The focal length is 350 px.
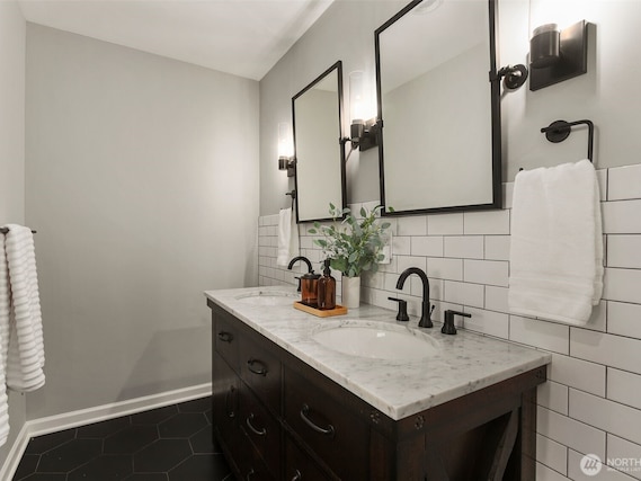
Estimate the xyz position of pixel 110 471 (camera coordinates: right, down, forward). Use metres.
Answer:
(-1.08, 1.19, 1.80)

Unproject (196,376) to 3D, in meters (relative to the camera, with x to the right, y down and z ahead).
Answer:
(-0.94, 1.03, 2.65)

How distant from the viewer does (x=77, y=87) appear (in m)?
2.25

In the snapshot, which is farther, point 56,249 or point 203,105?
point 203,105

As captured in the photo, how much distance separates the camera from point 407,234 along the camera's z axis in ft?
4.77

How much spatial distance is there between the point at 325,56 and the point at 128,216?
1660 millimetres

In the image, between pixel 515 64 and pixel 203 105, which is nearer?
pixel 515 64

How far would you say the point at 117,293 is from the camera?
237 centimetres

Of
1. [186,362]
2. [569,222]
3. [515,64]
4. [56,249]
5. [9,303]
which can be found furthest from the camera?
[186,362]

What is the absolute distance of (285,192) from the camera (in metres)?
2.47

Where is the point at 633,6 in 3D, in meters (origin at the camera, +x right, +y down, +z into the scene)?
(0.75, -0.56, 0.83)

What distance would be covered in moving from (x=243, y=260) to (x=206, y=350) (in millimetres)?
745

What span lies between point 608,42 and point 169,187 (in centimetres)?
246

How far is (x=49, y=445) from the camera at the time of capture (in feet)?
6.70

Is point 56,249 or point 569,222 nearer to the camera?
point 569,222

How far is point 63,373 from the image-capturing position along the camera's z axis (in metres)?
2.23

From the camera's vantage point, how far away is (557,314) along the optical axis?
0.90 m

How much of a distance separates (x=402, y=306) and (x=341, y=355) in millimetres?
470

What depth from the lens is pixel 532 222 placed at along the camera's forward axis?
0.96 m

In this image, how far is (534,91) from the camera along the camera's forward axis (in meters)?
1.02

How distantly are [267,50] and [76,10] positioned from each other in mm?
1112

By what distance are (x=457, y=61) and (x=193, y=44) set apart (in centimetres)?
188

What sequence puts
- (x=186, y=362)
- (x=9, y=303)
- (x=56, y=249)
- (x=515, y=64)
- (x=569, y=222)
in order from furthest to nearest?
(x=186, y=362) → (x=56, y=249) → (x=9, y=303) → (x=515, y=64) → (x=569, y=222)
